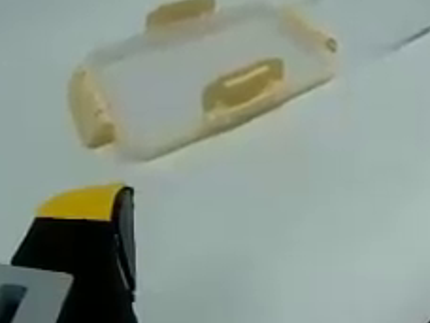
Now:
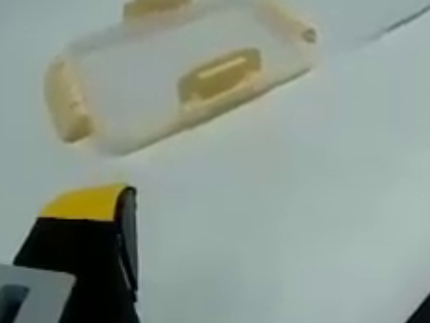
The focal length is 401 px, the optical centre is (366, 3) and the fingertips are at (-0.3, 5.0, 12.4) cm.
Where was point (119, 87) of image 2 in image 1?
[143, 95]
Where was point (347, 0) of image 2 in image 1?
[368, 11]
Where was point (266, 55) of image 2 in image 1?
[289, 65]
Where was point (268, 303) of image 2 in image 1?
[284, 308]
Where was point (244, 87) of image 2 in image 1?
[267, 96]
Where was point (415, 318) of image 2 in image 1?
out of view
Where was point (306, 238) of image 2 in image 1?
[325, 245]
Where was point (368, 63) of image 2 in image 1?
[390, 72]
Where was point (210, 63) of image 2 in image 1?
[234, 72]
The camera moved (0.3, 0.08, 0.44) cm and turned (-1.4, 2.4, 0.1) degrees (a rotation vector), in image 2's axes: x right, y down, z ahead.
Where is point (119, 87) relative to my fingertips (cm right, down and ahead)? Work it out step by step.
Same point in image 1: (143, 95)
Lens distortion: too large to triangulate
Depth: about 21.8 cm
Right of the camera: about -15.9 cm
Down from the camera: about 5.4 cm
Offset = (right, down, depth) - fingertips = (-15.9, 5.4, 21.8) - (-0.3, 5.0, 12.4) = (-15.6, 0.4, 9.4) cm
Between the fingers? no
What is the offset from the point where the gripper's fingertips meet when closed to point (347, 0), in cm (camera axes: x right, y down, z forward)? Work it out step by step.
Same point in image 1: (368, 11)
Lens distortion: small
Without the rotation = (368, 11) rotated by (1.4, -2.4, -0.1) degrees = (351, 1)
Disparity in x = 351 - 347 = 4 px, too small to triangulate
Depth: about 38.2 cm
Right of the camera = (x - centre x) * depth / focal length = (347 - 366) * 38.2 / 401 = -1.8 cm
Down from the camera = (y - centre y) * depth / focal length = (0 - 3) * 38.2 / 401 = -0.3 cm
Offset = (right, down, depth) - fingertips = (-1.8, -0.3, 38.2) - (-0.3, 5.0, 12.4) = (-1.5, -5.3, 25.8) cm
Between the fingers? no
